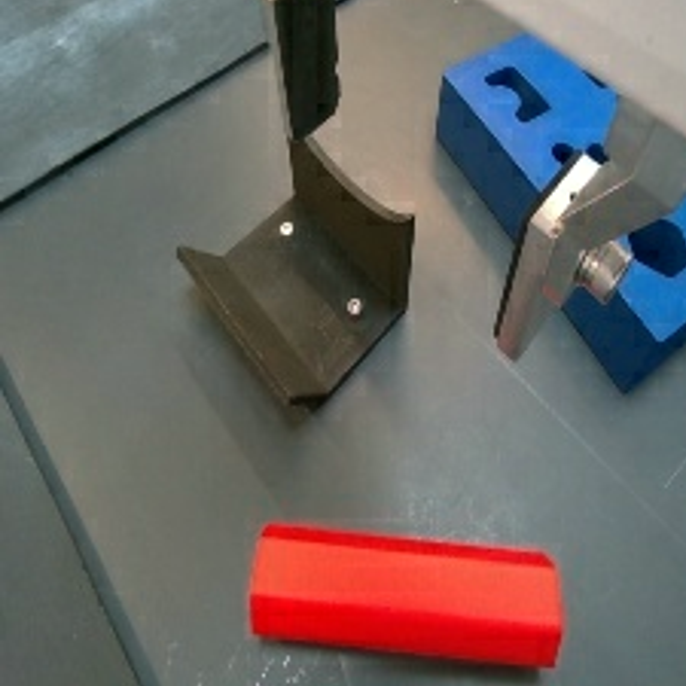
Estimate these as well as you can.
(1) Is the dark notched fixture the wrong answer to 'which is more to the left in this image, the dark notched fixture or the bright red elongated hexagon bar?'
(A) no
(B) yes
Solution: A
(2) Turn this picture upside down. Is the dark notched fixture then on the left or right of the bright red elongated hexagon bar?
(A) left
(B) right
Solution: B
(3) Is the sign of range_to(the dark notched fixture) minus range_to(the bright red elongated hexagon bar) positive or negative?
(A) negative
(B) positive
Solution: B
(4) Would the bright red elongated hexagon bar need a longer hook than the dark notched fixture to pull it in to the camera?
(A) no
(B) yes
Solution: A
